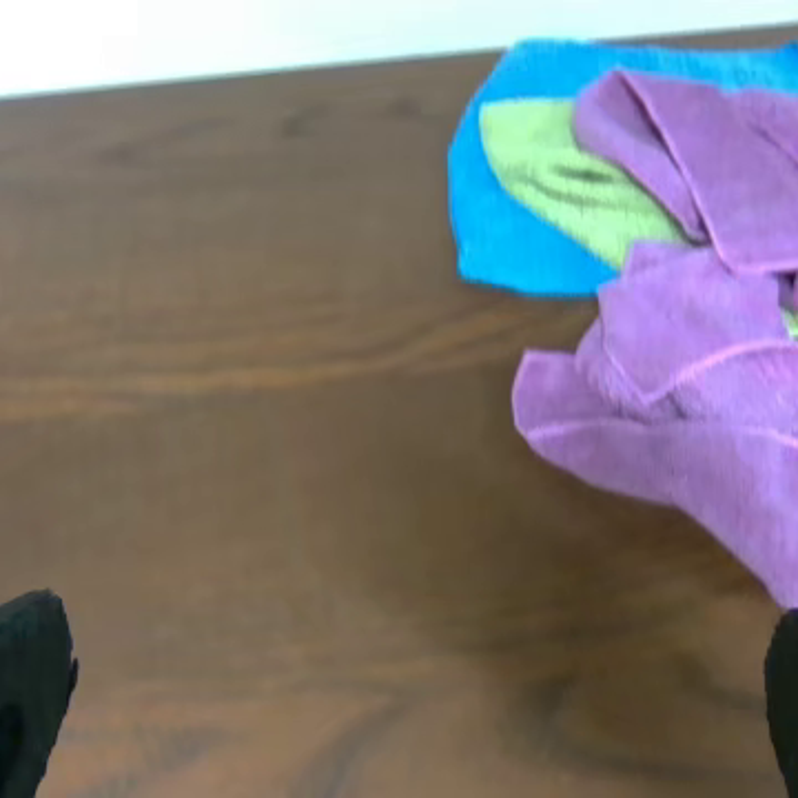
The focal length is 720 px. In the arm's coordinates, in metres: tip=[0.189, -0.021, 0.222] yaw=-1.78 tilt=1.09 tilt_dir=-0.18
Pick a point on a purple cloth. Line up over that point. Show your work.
Purple cloth: at (690, 408)
Spot straight below the gripper: below the image
Offset right in the image ≈ 0.129 m
Offset up in the image ≈ 0.189 m
Image right, in the arm's axes = (cos(yaw), sin(yaw)) = (cos(-1.78), sin(-1.78)) = (-0.208, -0.978)
Image up, in the arm's axes = (-sin(yaw), cos(yaw)) = (0.978, -0.208)
Move = offset right × image right + offset up × image up = 0.129 × (-0.208, -0.978) + 0.189 × (0.978, -0.208) = (0.158, -0.165) m
Target = tip + move = (0.189, -0.021) + (0.158, -0.165) = (0.347, -0.186) m
Distance to move = √(0.158² + (-0.165)²) = 0.228 m
Already lined up (within 0.02 m)? 0.228 ≥ 0.02, so no
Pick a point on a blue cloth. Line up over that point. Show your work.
Blue cloth: at (522, 256)
Spot straight below the gripper: below the image
Offset right in the image ≈ 0.056 m
Offset up in the image ≈ 0.331 m
Image right, in the arm's axes = (cos(yaw), sin(yaw)) = (cos(-1.78), sin(-1.78)) = (-0.208, -0.978)
Image up, in the arm's axes = (-sin(yaw), cos(yaw)) = (0.978, -0.208)
Move = offset right × image right + offset up × image up = 0.056 × (-0.208, -0.978) + 0.331 × (0.978, -0.208) = (0.312, -0.124) m
Target = tip + move = (0.189, -0.021) + (0.312, -0.124) = (0.501, -0.145) m
Distance to move = √(0.312² + (-0.124)²) = 0.336 m
Already lined up (within 0.02 m)? 0.336 ≥ 0.02, so no
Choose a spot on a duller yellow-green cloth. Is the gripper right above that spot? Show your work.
Duller yellow-green cloth: at (561, 180)
Spot straight below the gripper: below the image
Offset right in the image ≈ 0.085 m
Offset up in the image ≈ 0.378 m
Image right, in the arm's axes = (cos(yaw), sin(yaw)) = (cos(-1.78), sin(-1.78)) = (-0.208, -0.978)
Image up, in the arm's axes = (-sin(yaw), cos(yaw)) = (0.978, -0.208)
Move = offset right × image right + offset up × image up = 0.085 × (-0.208, -0.978) + 0.378 × (0.978, -0.208) = (0.352, -0.162) m
Target = tip + move = (0.189, -0.021) + (0.352, -0.162) = (0.541, -0.183) m
Distance to move = √(0.352² + (-0.162)²) = 0.387 m
Lined up (within 0.02 m)? 0.387 ≥ 0.02, so no
